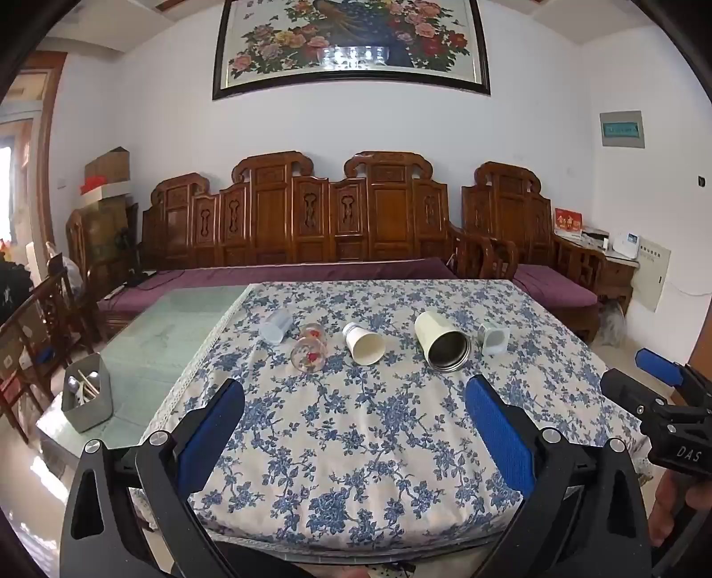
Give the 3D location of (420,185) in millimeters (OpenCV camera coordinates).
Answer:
(385, -692, 1488)

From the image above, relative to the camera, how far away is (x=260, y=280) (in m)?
1.304

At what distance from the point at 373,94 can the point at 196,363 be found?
1.663 metres

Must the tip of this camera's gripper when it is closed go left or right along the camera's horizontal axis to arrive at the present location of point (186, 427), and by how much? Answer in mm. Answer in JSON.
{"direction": "left", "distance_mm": 55}

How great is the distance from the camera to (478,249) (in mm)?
1109

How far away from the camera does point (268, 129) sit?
1.391 m

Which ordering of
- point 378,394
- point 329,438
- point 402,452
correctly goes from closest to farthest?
1. point 402,452
2. point 329,438
3. point 378,394

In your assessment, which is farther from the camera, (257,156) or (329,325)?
(257,156)

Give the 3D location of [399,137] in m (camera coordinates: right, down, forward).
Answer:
(0.265, -0.991, 1.418)

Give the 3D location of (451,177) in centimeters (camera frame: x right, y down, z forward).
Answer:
(59.3, -77.4, 150.0)

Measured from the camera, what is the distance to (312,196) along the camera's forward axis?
150.9cm

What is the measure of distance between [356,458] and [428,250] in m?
1.390

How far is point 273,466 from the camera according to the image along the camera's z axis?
12.64 inches

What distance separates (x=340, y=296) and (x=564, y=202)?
1834 millimetres

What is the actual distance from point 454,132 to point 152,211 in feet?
6.975

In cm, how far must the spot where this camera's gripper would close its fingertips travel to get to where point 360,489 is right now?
26.3

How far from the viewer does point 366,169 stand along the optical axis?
1475 mm

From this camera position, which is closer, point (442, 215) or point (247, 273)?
point (247, 273)

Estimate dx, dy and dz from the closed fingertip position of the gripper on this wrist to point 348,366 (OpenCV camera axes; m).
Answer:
(-0.013, 0.093, 0.403)

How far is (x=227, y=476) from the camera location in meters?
0.294

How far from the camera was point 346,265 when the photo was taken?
1477 mm

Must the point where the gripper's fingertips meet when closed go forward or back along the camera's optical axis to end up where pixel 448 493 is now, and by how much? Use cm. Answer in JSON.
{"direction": "forward", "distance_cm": 14.5}

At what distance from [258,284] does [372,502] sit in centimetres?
82.1

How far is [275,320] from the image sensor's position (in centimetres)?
60.7

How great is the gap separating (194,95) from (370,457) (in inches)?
86.21

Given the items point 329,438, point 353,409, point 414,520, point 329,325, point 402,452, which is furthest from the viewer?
point 329,325
